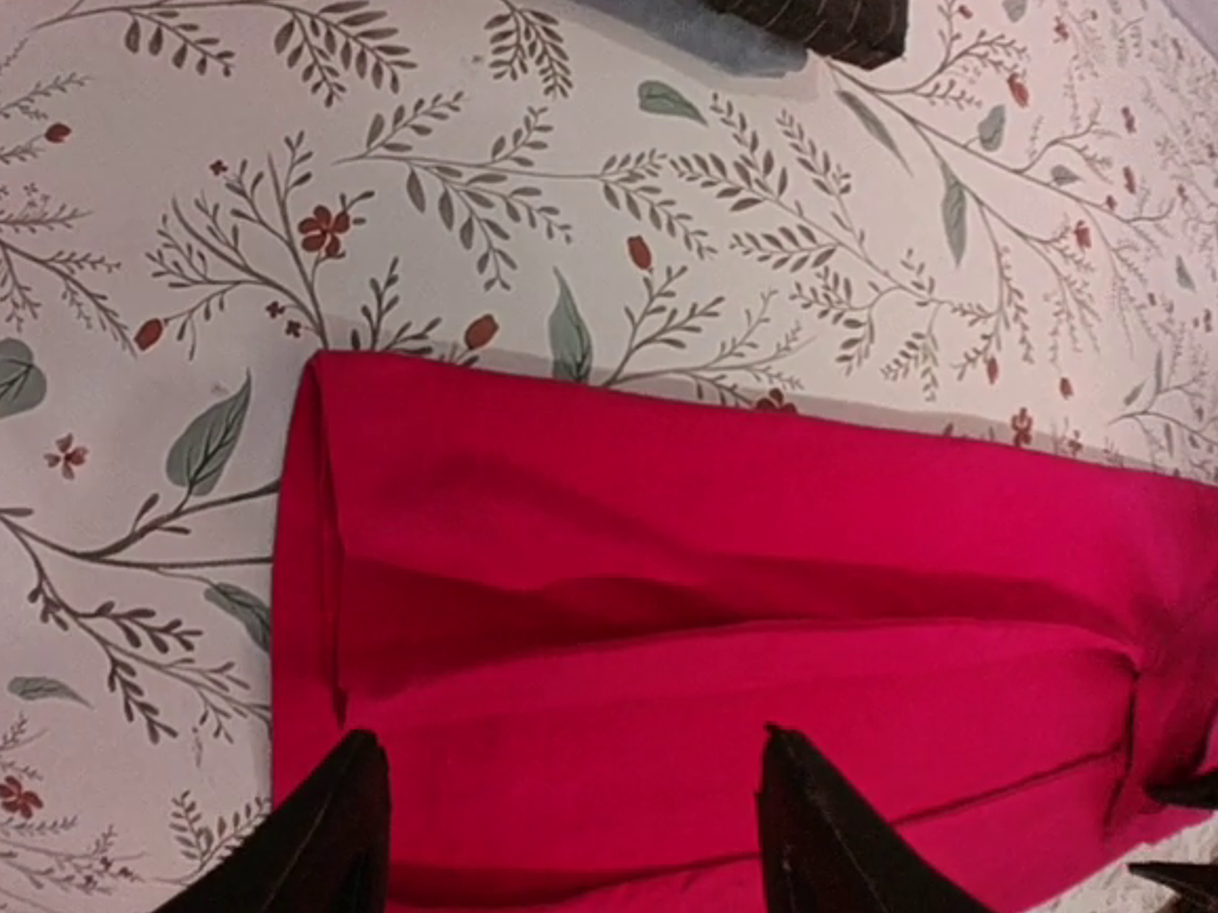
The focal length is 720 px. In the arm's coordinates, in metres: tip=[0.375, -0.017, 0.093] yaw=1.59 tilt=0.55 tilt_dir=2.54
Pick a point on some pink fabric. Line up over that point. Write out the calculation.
Pink fabric: at (570, 589)
Where the gripper would land: (459, 603)
Offset right in the picture ≈ 0.028 m
Offset up in the picture ≈ 0.001 m
Picture right, in the arm's axes = (cos(yaw), sin(yaw)) = (cos(1.59), sin(1.59)) = (-0.019, 1.000)
Picture up, in the arm's axes = (-sin(yaw), cos(yaw)) = (-1.000, -0.019)
Move = offset right × picture right + offset up × picture up = 0.028 × (-0.019, 1.000) + 0.001 × (-1.000, -0.019) = (-0.002, 0.028) m
Goal = tip + move = (0.375, -0.017) + (-0.002, 0.028) = (0.373, 0.011) m
Length of the move = √((-0.002)² + 0.028²) = 0.028 m
Lined up already (within 0.02 m)? 0.028 ≥ 0.02, so no
